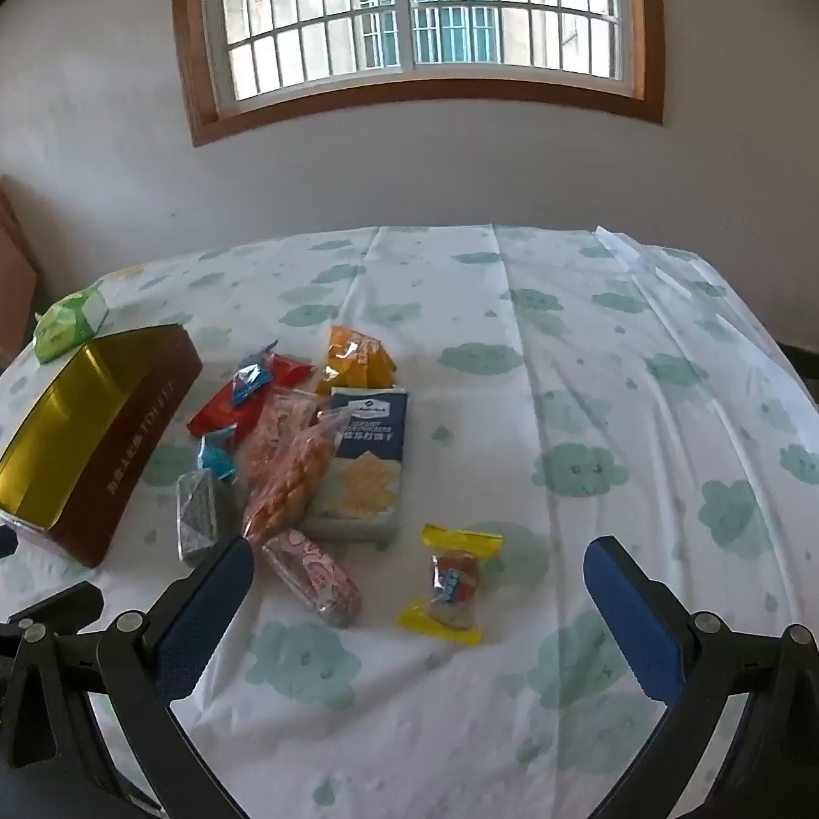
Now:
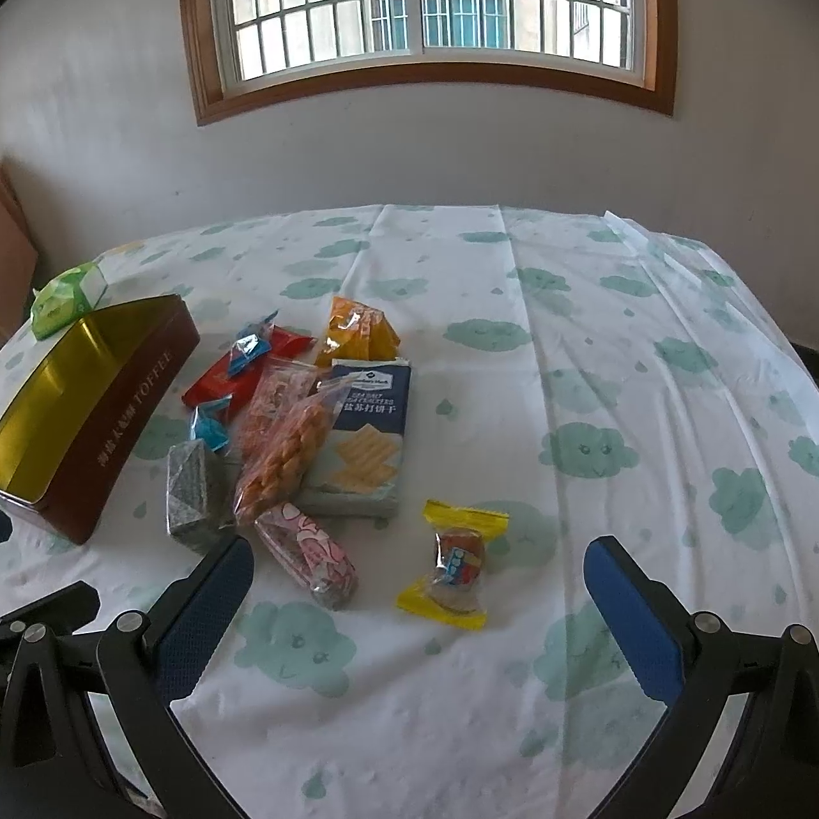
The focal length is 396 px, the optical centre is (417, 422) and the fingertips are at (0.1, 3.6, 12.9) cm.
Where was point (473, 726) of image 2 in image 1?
[471, 735]
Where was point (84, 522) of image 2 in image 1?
[95, 547]
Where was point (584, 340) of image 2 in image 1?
[576, 360]
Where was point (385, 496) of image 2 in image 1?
[385, 521]
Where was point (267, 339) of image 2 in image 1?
[269, 369]
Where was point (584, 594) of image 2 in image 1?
[580, 603]
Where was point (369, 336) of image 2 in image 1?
[367, 365]
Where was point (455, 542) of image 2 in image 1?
[451, 564]
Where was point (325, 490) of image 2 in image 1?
[328, 516]
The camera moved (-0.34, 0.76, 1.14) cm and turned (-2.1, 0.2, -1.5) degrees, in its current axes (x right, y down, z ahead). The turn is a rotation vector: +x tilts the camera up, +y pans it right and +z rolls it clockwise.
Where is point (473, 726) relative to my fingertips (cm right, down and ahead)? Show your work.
Match in image 1: (471, 735)
Lens distortion: large, but it has little effect on this depth
With the camera's turn undone = (471, 735) rotated by (2.1, -0.2, 1.5) degrees = (460, 713)
Shift in x = 460 - 473 = -13 px
Pixels from centre = 460 - 417 = 43 px
Depth = (focal length × move right - pixels from centre × move ahead) / shift = (396 × (-0.34) - 43 × 1.14) / (-13) = (-134.64 - 49.02) / (-13) = -183.66 / (-13) = 14.1 cm
Right of the camera ≈ 2.6 cm
Down from the camera ≈ 14.0 cm
Offset = (right, down, depth) - fingertips = (2.6, 14.0, 14.1) - (0.1, 3.6, 12.9) = (2.5, 10.4, 1.2) cm
Would closing now pinch that exact spot? no
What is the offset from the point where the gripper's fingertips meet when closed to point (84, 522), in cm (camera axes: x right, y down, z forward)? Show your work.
Match in image 1: (95, 547)
Lens distortion: too large to triangulate
Estimated depth ≈ 19.6 cm
Right of the camera ≈ -23.4 cm
Down from the camera ≈ 7.0 cm
Offset = (right, down, depth) - fingertips = (-23.4, 7.0, 19.6) - (0.1, 3.6, 12.9) = (-23.5, 3.4, 6.7) cm
Would closing now pinch that exact spot? no
